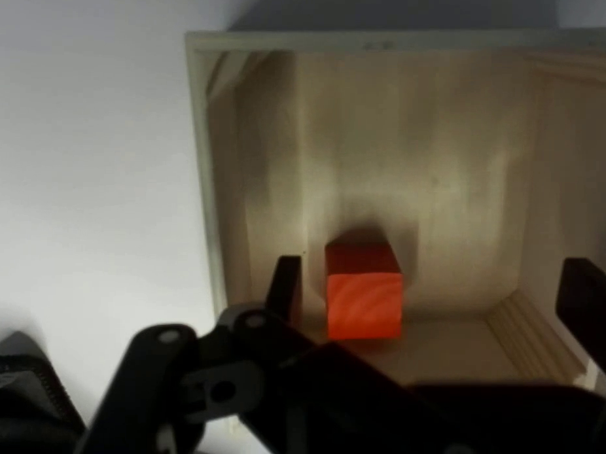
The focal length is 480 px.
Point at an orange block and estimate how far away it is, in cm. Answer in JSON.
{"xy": [364, 282], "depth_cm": 18.7}
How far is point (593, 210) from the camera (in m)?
0.165
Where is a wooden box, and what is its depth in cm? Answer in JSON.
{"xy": [449, 140], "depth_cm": 20.0}
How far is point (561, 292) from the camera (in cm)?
15.8
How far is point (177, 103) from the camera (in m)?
0.186
